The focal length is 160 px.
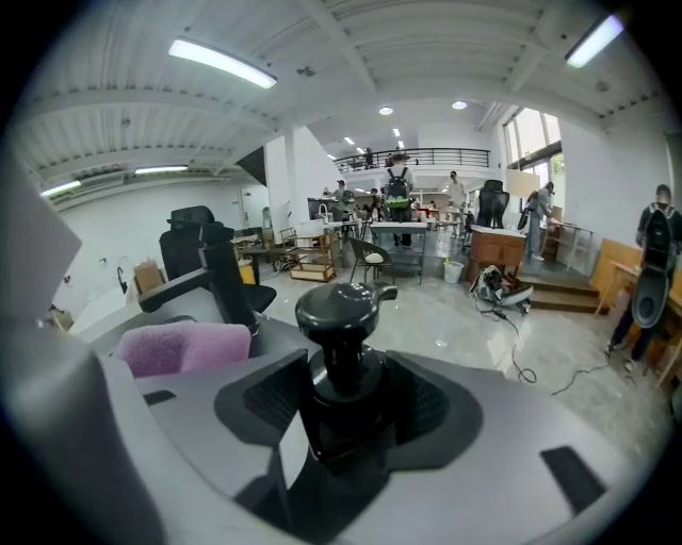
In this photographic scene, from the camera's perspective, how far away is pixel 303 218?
2864mm

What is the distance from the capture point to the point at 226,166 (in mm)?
3366

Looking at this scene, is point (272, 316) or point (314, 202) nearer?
point (272, 316)

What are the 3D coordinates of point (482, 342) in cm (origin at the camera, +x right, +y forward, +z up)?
(111.3, 101.0, -55.7)

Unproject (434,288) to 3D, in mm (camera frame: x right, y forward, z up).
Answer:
(1134, 1885, -196)

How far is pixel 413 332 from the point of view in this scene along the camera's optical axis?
4.157ft

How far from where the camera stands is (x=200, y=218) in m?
0.984

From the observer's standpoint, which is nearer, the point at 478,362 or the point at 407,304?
the point at 478,362

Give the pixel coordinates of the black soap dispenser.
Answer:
(339, 320)

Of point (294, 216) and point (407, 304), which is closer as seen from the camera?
point (407, 304)

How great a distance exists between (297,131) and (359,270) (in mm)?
2831

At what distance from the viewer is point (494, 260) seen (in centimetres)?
150.9

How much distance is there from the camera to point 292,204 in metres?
2.762

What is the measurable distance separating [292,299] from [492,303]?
2332mm

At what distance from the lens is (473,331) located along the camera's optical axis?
113.7cm

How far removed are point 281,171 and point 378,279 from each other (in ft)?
10.697

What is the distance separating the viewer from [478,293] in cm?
150.7

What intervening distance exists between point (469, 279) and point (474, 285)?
0.369m

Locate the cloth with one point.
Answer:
(184, 347)
